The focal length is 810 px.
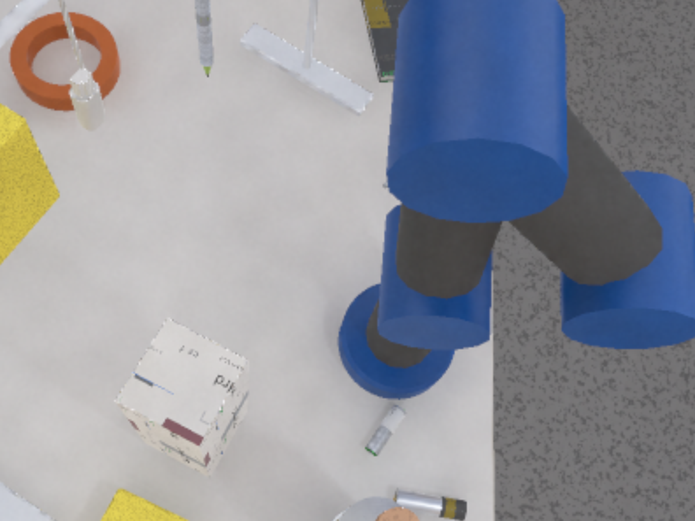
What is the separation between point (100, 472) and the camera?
0.730 metres

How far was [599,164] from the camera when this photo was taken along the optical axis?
43.1 centimetres

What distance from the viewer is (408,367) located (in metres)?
0.763

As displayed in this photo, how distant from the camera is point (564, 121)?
37.7 centimetres

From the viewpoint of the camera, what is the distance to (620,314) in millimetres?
492

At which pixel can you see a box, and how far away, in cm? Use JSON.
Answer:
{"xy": [186, 397], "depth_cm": 57.4}

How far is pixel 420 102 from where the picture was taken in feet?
1.205

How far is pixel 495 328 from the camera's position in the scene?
1678mm

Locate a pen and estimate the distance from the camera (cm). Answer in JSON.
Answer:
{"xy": [202, 4], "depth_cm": 56.6}

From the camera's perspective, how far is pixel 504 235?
175.9cm

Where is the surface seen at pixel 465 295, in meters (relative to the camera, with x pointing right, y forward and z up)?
(0.085, 0.579, -0.025)
